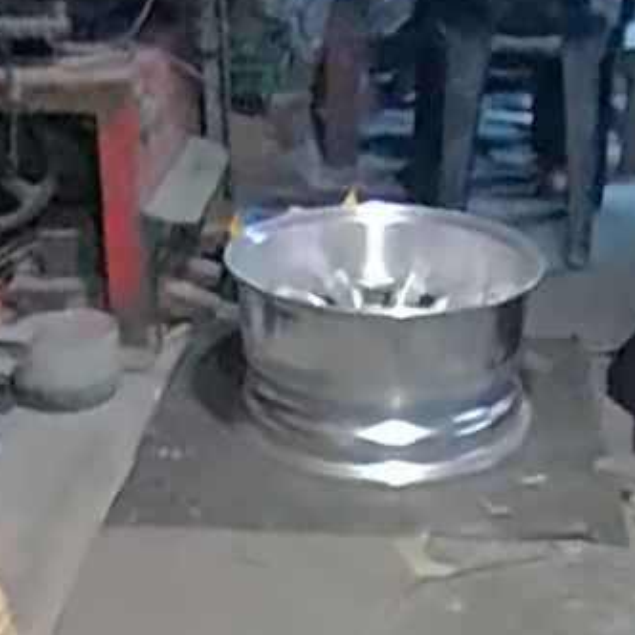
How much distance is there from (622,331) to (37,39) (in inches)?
39.14

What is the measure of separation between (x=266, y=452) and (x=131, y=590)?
0.361 meters

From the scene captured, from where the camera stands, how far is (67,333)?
187.4cm

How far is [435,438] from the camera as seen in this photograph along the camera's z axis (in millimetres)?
1582

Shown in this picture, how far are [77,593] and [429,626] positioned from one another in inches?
14.89

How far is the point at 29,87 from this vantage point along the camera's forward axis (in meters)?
1.873

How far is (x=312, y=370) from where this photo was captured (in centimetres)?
161.3

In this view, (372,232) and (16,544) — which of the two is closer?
(16,544)

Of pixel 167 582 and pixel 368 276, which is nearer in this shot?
pixel 167 582

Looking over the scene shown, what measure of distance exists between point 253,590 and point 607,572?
390mm

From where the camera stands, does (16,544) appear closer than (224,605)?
No

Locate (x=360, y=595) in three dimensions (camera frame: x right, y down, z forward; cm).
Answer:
(4.7, 30.5, 136.1)

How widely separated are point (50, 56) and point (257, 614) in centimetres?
95.1

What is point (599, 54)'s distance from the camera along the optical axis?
8.697 feet

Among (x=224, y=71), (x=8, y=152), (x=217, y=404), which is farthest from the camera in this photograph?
(x=224, y=71)

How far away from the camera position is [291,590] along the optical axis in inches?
53.48

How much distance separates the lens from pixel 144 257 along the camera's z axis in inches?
76.83

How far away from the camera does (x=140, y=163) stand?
1961 millimetres

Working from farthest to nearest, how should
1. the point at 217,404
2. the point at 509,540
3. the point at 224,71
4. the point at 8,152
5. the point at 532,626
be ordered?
the point at 224,71 → the point at 8,152 → the point at 217,404 → the point at 509,540 → the point at 532,626

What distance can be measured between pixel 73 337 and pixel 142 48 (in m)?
0.460

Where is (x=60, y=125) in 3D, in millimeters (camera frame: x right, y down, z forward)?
(-397, -297, 1962)

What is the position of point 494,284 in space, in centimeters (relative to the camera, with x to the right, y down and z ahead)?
(25.7, -4.8, 179.8)

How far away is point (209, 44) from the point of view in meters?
2.716
